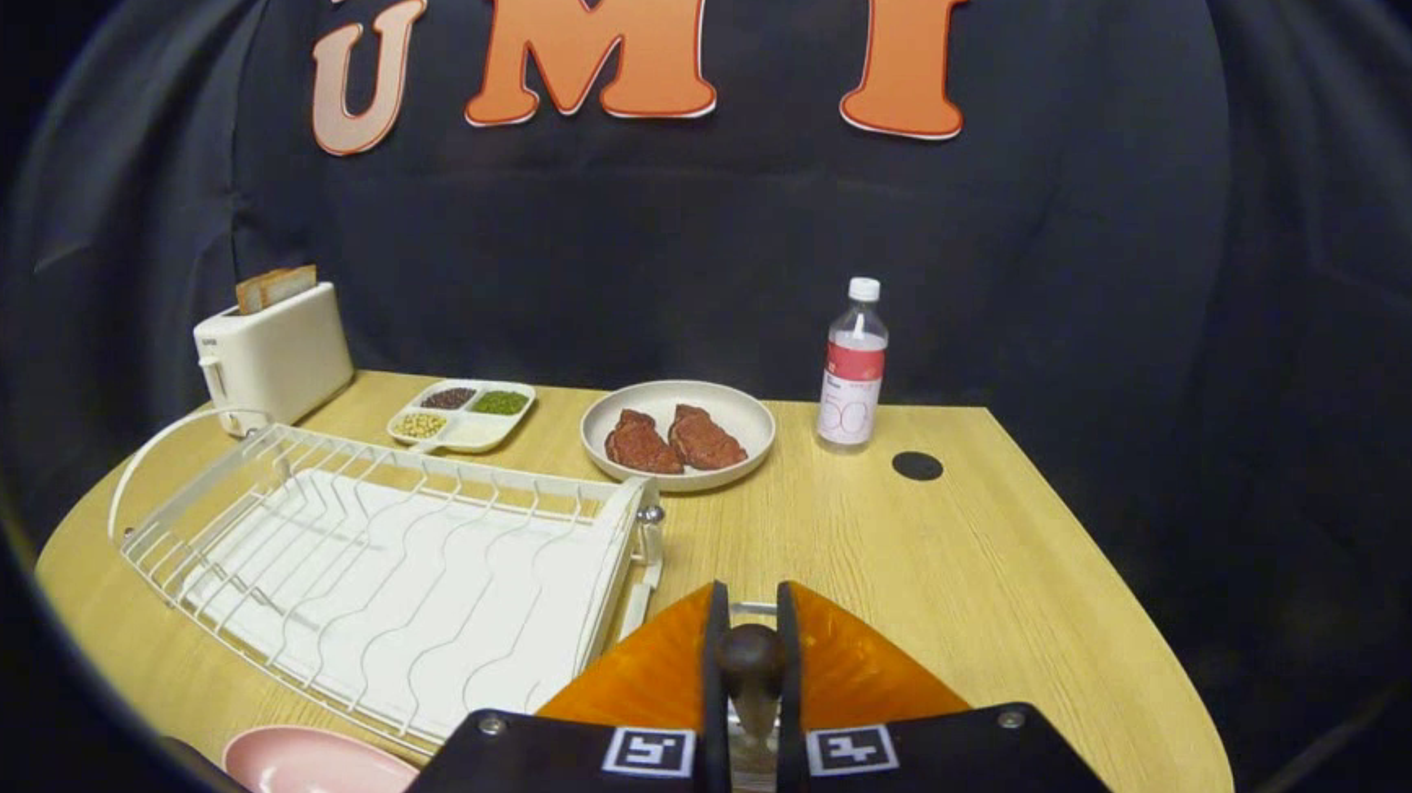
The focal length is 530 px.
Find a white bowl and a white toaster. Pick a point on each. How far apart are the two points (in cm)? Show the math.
White bowl: at (736, 409), depth ≈ 57.6 cm
White toaster: at (295, 376), depth ≈ 45.9 cm
Gap across the image ≈ 52.1 cm
Depth gap = 57.6 - 45.9 = 11.7 cm
Total distance = √(gap across the image² + depth gap²) = √(52.1² + 11.7²) = 53.4 cm
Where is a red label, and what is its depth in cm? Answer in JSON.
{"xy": [852, 363], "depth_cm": 48.0}
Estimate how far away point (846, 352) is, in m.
0.48
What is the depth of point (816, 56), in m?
0.51
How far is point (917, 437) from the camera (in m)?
0.55
